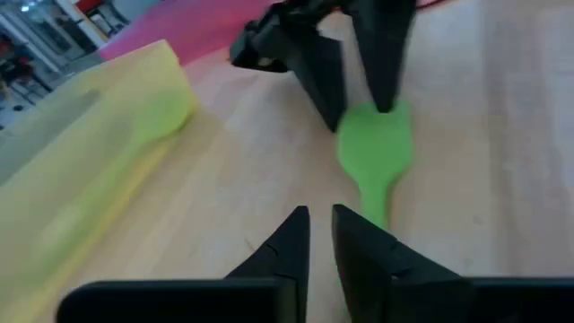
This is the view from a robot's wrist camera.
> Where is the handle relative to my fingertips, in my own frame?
Right: 2.6 cm, up: 0.1 cm and forward: 1.2 cm.
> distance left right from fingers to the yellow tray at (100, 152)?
Left: 15.2 cm.
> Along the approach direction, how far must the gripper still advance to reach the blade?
Roughly 4.0 cm.
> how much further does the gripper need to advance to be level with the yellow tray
Roughly 10.8 cm.
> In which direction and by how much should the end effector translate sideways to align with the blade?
Right: 3.2 cm.
